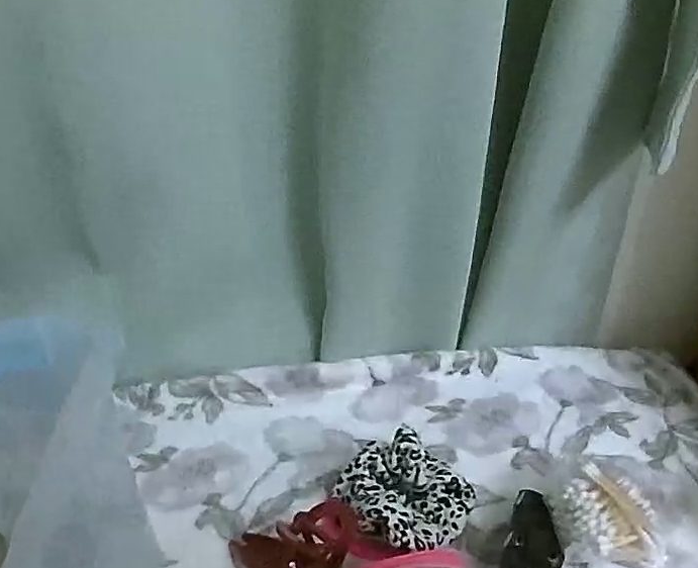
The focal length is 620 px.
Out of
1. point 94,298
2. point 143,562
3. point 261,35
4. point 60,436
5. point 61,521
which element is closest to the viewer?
point 61,521

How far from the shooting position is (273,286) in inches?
18.32

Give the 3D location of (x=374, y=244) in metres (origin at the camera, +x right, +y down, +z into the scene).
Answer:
(0.017, -0.027, 0.423)

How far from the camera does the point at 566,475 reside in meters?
0.389

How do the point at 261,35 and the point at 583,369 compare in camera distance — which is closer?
the point at 261,35

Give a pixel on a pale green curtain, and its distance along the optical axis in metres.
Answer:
(192,55), 0.357 metres

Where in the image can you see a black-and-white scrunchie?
[404,494]

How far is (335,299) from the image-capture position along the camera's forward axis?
450 mm

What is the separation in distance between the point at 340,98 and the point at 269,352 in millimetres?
209

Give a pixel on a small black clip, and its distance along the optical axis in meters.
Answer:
(532, 555), 0.302 meters

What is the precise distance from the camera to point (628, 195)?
0.445 m

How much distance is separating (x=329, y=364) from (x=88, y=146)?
24.7 cm

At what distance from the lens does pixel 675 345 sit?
1.648 feet

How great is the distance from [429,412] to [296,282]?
0.140 meters

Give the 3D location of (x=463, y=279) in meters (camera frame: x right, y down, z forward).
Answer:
(0.083, -0.004, 0.450)

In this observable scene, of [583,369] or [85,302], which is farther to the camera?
[583,369]

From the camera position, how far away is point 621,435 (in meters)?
0.420

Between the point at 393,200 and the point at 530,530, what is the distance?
223 millimetres

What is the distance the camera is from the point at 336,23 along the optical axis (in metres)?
0.351

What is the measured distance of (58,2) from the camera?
0.996 feet
